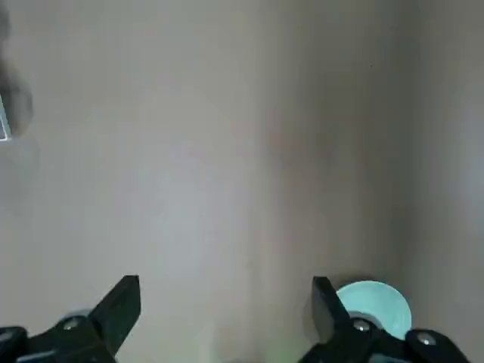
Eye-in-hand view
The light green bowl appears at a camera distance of 64 cm.
